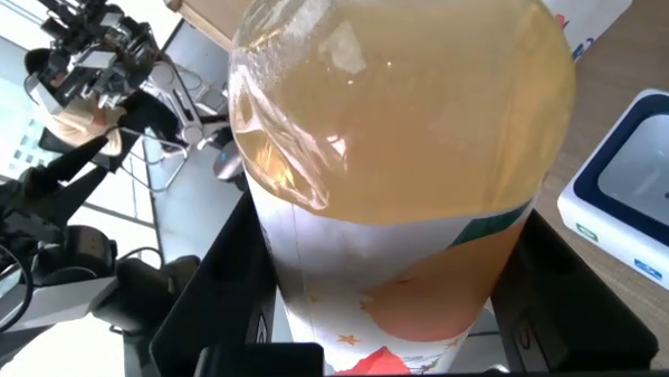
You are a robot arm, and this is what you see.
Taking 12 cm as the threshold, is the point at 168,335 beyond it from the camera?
nope
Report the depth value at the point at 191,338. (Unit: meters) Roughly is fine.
The z-distance from the camera to the point at 191,338 is 0.07 m.
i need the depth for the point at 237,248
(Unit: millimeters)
The distance between the lens and the point at 237,248 is 88 mm.
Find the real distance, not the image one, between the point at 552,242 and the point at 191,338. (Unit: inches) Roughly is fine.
distance from the point at 552,242 to the point at 191,338 is roughly 3 in
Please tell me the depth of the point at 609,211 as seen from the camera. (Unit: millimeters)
From where the picture was taken, the point at 609,211 is about 259 mm away.
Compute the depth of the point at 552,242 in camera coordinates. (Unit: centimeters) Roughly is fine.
The point at 552,242 sits 8 cm from the camera.
